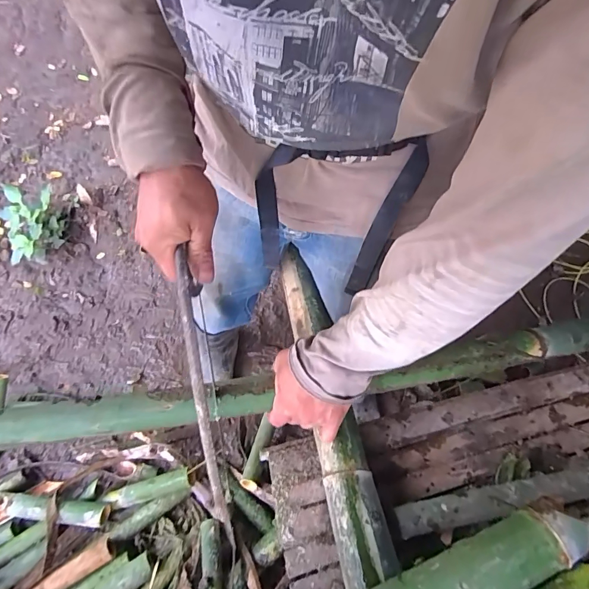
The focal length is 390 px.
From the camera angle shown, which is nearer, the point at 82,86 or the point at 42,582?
the point at 42,582

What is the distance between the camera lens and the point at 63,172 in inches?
54.07

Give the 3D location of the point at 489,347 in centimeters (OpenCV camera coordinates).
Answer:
(26.9, 7.2, 53.8)

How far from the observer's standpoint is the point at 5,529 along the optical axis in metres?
0.908

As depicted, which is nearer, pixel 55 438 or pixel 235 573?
pixel 55 438

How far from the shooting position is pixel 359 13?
20.4 cm

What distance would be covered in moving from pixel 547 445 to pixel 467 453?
0.120 metres

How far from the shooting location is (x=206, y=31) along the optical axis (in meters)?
0.261

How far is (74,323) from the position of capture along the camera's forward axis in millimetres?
1202

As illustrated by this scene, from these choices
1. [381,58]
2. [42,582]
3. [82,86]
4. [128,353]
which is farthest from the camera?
[82,86]

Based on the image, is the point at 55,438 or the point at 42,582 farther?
the point at 42,582

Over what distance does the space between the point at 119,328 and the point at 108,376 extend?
147mm

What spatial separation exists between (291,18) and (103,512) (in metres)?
1.017

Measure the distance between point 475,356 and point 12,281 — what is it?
4.259 feet

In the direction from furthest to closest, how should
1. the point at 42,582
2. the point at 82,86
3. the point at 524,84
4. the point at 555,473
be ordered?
1. the point at 82,86
2. the point at 42,582
3. the point at 555,473
4. the point at 524,84

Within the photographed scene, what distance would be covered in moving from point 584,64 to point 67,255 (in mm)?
1398

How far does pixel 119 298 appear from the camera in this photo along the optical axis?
1252 millimetres

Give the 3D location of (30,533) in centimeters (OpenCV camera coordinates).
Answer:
(-56.7, 51.3, 89.6)

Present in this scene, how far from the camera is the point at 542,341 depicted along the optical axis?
0.546 metres

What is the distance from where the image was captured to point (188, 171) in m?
0.347

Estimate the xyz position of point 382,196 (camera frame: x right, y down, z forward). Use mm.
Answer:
(95, -107, 419)

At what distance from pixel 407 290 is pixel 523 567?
10.76 inches

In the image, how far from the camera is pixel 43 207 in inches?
47.68
